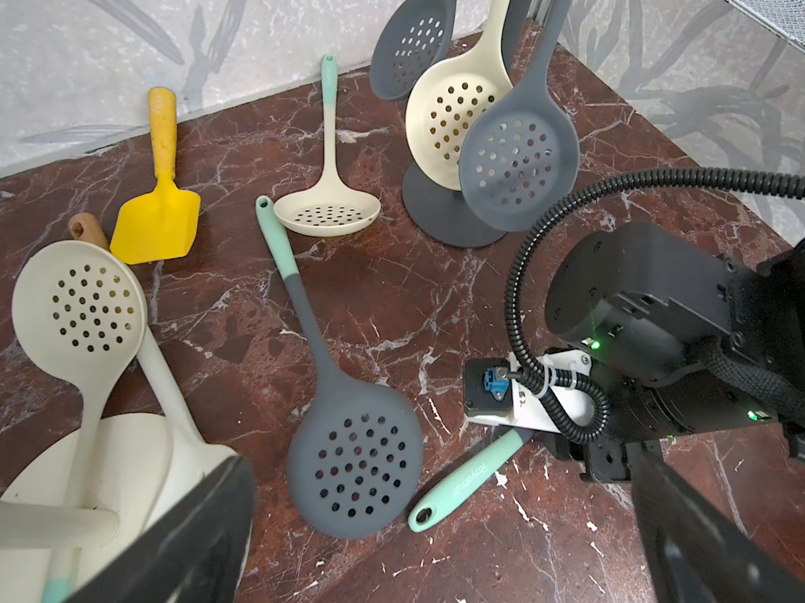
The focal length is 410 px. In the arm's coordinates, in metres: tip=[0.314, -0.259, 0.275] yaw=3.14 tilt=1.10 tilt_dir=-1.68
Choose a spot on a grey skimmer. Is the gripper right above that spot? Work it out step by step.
Grey skimmer: at (354, 450)
Where the gripper would land: (379, 529)
Gap right in the picture ≈ -0.024 m
Gap up in the picture ≈ 0.045 m
Picture right, in the arm's axes = (cos(yaw), sin(yaw)) = (cos(3.14), sin(3.14)) = (-1.000, 0.002)
Picture up, in the arm's axes = (-sin(yaw), cos(yaw)) = (-0.002, -1.000)
Move = gap right * picture right + gap up * picture up = -0.024 * (-1.000, 0.002) + 0.045 * (-0.002, -1.000) = (0.024, -0.045) m
Goal = tip + move = (0.314, -0.259) + (0.024, -0.045) = (0.338, -0.304) m
Length of the move = sqrt(0.024^2 + (-0.045)^2) = 0.051 m
Lined up (within 0.02 m)? 0.051 >= 0.02, so no
